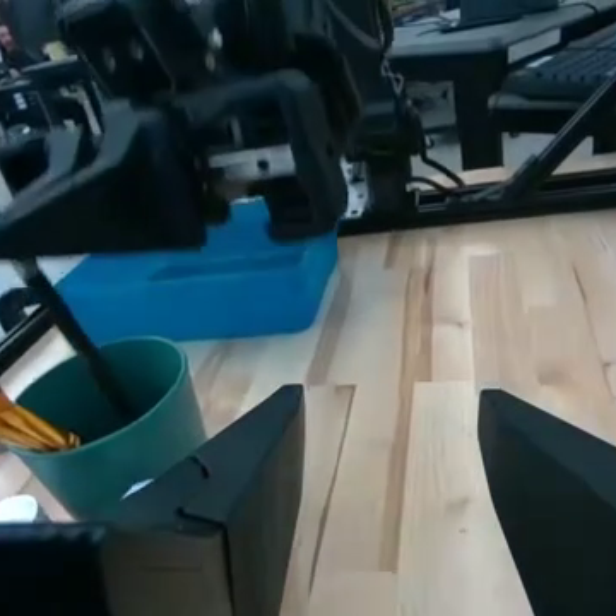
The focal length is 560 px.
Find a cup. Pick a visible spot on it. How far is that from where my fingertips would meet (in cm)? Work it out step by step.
Where the fingertips would meet: at (393, 410), depth ≈ 11.0 cm
Cup: at (125, 454), depth ≈ 22.9 cm
Ahead = object depth − fingertip depth = 22.9 − 11.0 = 11.9 cm
Right of the fingertips ≈ -10.0 cm
Down from the fingertips ≈ 3.9 cm
Distance = √(ahead² + right² + down²) = √(11.9² + (-10.0)² + 3.9²) = 16.0 cm
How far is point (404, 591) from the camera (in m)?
0.28
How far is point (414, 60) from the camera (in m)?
0.90
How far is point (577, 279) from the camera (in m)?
0.49
